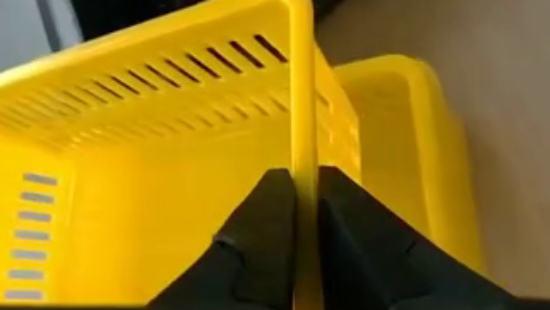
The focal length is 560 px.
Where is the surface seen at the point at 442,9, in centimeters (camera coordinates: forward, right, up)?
(33.9, 10.4, 9.0)

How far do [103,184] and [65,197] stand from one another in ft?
0.060

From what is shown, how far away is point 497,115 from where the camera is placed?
0.324 m

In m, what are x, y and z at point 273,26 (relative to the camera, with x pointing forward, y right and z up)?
(0.132, -0.001, 0.031)

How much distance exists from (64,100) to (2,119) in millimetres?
31

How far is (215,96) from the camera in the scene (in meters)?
0.167

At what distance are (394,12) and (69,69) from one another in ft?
0.825

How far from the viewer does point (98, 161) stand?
20.9 cm

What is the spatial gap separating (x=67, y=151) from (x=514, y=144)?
0.794 ft

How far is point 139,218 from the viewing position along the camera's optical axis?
198mm

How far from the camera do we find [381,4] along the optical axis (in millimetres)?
363

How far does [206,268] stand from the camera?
0.222 ft

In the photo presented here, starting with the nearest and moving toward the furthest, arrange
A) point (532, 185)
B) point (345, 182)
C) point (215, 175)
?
1. point (345, 182)
2. point (215, 175)
3. point (532, 185)

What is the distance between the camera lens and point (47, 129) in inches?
7.67

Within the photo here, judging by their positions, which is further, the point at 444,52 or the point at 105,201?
the point at 444,52

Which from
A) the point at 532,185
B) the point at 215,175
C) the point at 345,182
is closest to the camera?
the point at 345,182

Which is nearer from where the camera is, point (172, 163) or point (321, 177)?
point (321, 177)

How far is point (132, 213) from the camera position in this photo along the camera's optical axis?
199 millimetres

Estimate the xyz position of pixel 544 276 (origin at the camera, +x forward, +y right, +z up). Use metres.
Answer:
(0.314, 0.147, -0.066)

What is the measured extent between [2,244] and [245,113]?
10.1 cm

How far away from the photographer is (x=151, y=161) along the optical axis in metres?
0.199

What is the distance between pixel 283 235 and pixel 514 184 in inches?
10.99

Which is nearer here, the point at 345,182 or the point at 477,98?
the point at 345,182
